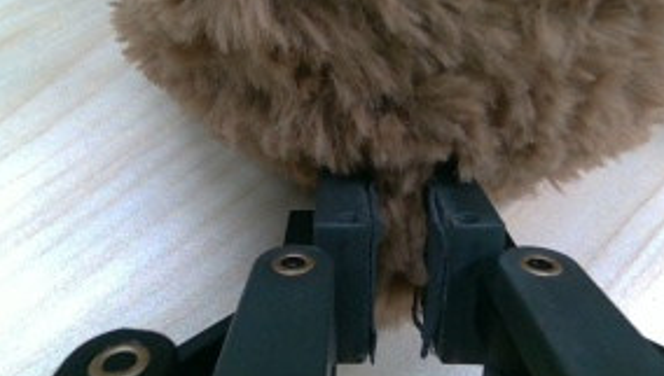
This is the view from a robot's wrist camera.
From the viewpoint of this photo, the surface at (571, 143) is 7.9 cm away.
The surface at (232, 290) is at a depth of 11.5 cm.
The camera depth at the surface at (288, 272) is 6.7 cm.
Of the surface at (529, 213) and the surface at (632, 57), the more remote from the camera is the surface at (529, 213).
Looking through the camera, the surface at (426, 85) is about 7.3 cm away.
A string stretched from the surface at (571, 143) to the surface at (529, 213) would measure 5.2 cm.
The camera depth at the surface at (573, 127) is 7.7 cm.
The Euclidean distance from the surface at (288, 272) to the surface at (573, 127) measures 4.9 cm.
